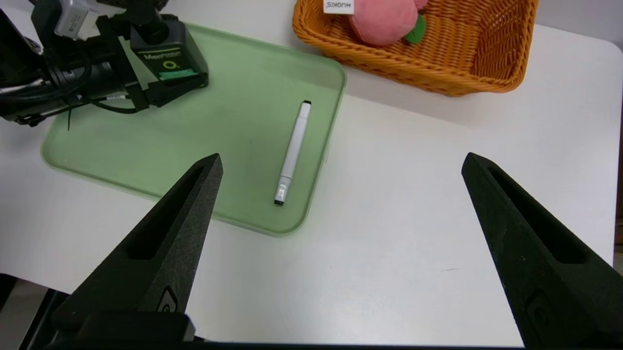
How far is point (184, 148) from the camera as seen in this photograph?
442mm

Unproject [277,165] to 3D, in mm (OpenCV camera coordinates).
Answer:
(-50, -17, 438)

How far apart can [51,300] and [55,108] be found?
0.824 feet

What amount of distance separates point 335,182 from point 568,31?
456 mm

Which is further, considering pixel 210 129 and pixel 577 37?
pixel 577 37

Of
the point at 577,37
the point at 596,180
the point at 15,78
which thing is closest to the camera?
the point at 15,78

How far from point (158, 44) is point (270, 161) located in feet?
0.635

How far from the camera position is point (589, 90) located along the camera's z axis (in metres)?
0.478

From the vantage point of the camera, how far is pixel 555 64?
1.605ft

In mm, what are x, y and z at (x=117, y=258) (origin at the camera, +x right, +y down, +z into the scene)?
(-44, 18, 70)

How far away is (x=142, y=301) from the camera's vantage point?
61 millimetres

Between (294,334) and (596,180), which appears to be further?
(596,180)

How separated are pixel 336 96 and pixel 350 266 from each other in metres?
0.242

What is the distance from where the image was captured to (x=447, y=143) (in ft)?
1.482

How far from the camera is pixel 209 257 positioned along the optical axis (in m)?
0.406

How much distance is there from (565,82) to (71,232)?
74.3 centimetres

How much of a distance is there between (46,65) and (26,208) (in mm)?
208

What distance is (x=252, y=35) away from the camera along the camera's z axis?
19.36 inches

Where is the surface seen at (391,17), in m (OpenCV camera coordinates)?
(0.101, -0.210, 0.412)

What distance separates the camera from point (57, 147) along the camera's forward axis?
0.440m

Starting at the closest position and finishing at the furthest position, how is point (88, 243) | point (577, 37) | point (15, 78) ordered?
point (15, 78) < point (88, 243) < point (577, 37)

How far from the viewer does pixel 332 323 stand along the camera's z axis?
1.272 feet
